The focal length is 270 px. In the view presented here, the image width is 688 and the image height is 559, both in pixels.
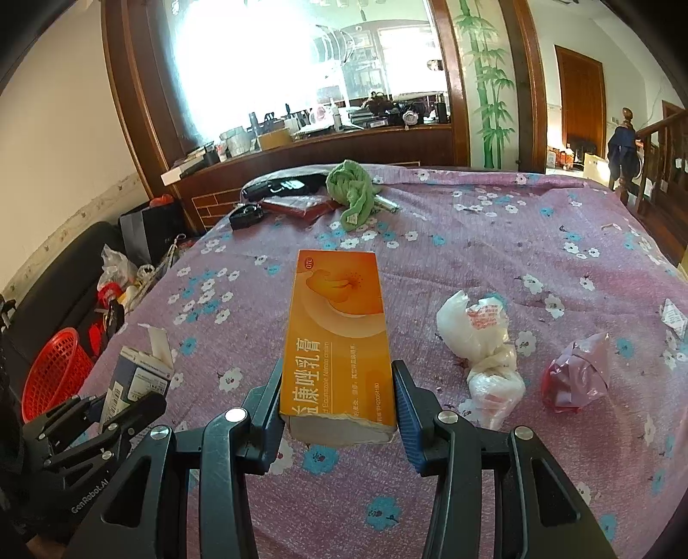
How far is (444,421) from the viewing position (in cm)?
7.5

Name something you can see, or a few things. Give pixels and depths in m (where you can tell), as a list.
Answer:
- red plastic mesh basket [54,370]
- white crumpled plastic bag [482,340]: 0.155 m
- long orange cardboard ointment box [338,331]: 0.115 m
- pink crumpled plastic bag [576,374]
- purple flowered bedspread [516,241]: 0.273 m

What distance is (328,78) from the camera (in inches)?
26.16

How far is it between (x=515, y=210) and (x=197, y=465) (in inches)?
18.18

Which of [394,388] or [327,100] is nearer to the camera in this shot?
[394,388]

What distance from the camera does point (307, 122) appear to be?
0.729 meters

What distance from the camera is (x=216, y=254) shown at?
0.397m

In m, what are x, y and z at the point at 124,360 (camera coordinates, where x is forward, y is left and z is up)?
(0.141, 0.156, -0.046)

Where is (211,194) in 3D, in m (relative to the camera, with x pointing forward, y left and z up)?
(0.948, 0.531, 0.426)

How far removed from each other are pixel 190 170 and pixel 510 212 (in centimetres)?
109.1

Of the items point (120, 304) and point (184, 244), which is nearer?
point (120, 304)

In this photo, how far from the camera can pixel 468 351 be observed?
0.526ft

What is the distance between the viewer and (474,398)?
5.28 inches

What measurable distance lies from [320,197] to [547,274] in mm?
378

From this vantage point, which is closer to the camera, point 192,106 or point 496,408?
point 496,408

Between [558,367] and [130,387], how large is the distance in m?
0.285

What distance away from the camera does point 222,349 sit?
0.780 feet

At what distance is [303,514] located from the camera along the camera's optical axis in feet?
0.392
